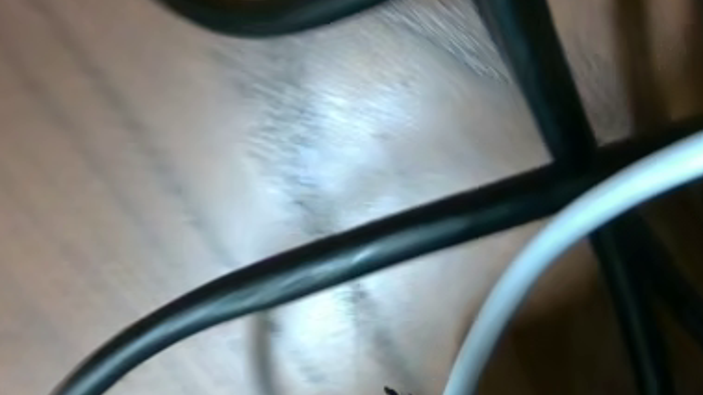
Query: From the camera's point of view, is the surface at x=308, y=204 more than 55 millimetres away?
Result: Yep.
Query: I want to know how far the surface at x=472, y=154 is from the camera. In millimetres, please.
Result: Depth: 92 millimetres.
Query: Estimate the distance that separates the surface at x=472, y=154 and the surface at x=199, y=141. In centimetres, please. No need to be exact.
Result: About 5 centimetres, straight-line.
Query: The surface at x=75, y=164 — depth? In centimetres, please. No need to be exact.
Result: Around 12 centimetres.
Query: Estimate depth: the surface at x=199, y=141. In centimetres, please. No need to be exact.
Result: Estimated at 11 centimetres.
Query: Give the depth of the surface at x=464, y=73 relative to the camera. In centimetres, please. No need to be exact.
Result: Roughly 9 centimetres from the viewpoint.
